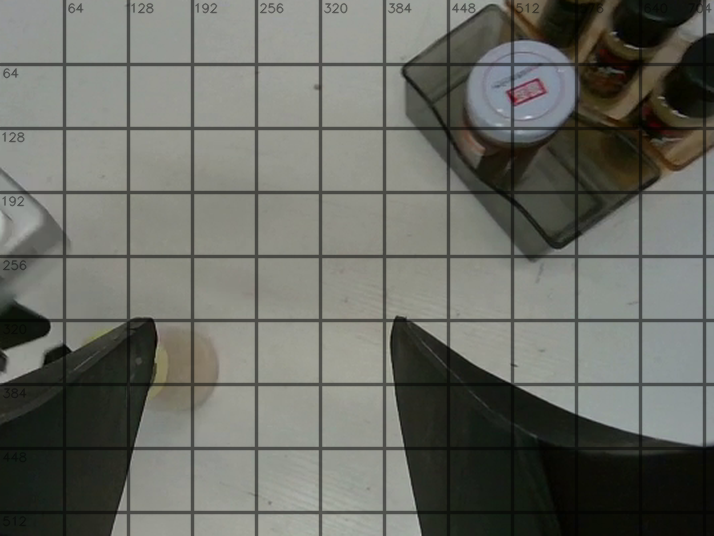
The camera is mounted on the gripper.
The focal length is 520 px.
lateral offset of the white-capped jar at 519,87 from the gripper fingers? Right: 13.6 cm.
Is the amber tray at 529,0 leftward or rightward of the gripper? Right.
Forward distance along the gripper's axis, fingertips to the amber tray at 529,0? About 28.9 cm.
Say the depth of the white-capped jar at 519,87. About 30.2 cm.
